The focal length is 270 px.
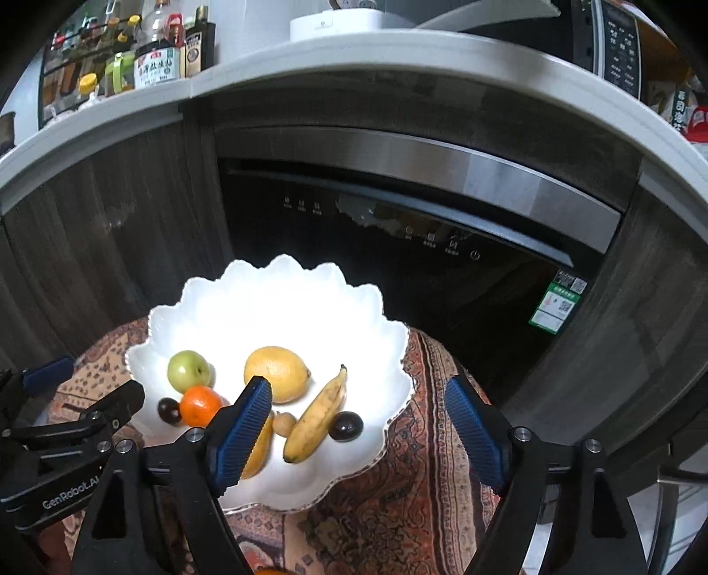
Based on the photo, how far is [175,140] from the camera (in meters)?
0.34

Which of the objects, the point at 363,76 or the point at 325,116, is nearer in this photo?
the point at 363,76

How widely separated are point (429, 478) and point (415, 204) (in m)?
0.29

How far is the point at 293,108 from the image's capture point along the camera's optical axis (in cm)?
27.9

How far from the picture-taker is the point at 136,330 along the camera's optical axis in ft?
1.03

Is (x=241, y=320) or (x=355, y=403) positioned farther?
(x=241, y=320)

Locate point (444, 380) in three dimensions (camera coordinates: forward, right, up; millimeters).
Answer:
(290, 99, -86)

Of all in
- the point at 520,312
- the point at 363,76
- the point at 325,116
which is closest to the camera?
the point at 363,76

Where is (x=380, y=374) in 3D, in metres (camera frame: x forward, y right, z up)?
(0.247, 0.021, -0.064)

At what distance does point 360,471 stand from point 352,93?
35.7cm

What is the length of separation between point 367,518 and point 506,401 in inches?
13.13

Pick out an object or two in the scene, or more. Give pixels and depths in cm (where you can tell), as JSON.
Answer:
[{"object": "small tan fruit", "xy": [283, 423], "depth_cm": 22.2}, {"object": "dark built-in appliance", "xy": [398, 248], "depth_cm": 34.0}, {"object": "counter", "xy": [354, 53]}]

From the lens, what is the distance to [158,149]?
314 mm

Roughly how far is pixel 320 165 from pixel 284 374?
0.851 feet

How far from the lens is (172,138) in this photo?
0.33 meters

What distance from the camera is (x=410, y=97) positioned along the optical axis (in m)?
0.21

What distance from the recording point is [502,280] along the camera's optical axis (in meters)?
0.29

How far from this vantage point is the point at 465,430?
0.09 m
